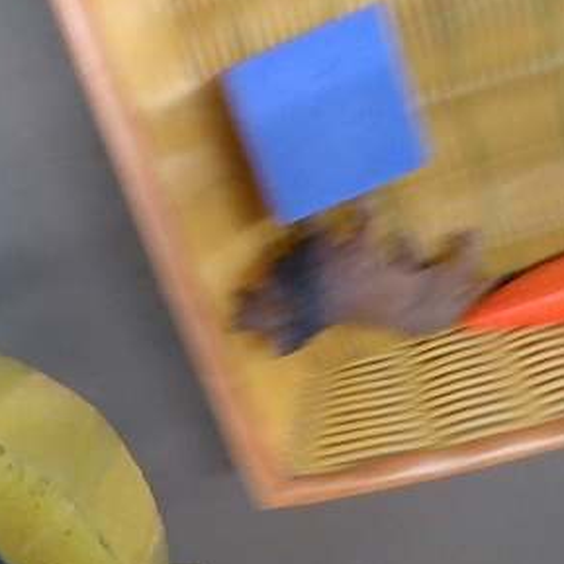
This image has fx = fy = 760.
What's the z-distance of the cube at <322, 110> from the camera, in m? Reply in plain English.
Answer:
The estimated depth of the cube at <322, 110> from the camera is 0.277 metres.
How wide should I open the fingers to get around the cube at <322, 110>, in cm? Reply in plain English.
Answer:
The cube at <322, 110> measures 6.3 centimetres across.
